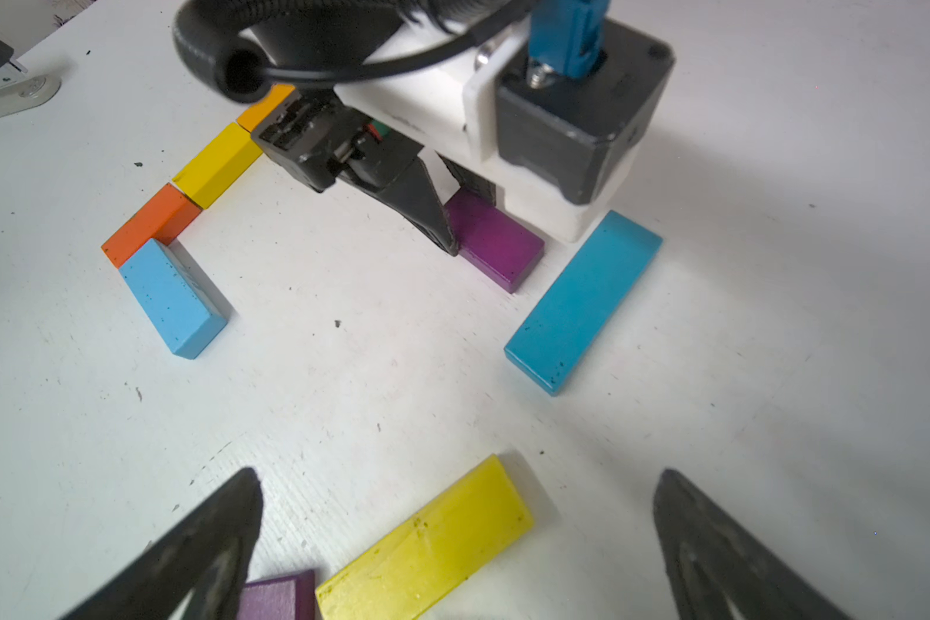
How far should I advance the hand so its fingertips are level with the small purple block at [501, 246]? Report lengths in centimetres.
13.1
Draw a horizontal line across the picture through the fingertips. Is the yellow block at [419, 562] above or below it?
below
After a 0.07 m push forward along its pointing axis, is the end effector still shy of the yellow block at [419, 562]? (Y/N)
N
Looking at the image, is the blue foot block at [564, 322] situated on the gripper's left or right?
right
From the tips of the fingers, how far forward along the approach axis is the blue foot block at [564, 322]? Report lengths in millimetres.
94
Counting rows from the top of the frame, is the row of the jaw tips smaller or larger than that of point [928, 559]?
smaller
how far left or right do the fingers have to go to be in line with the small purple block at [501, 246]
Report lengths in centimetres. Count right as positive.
2.8
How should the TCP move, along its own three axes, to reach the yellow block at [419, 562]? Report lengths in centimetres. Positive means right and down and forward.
-1.2, 8.3, 3.0
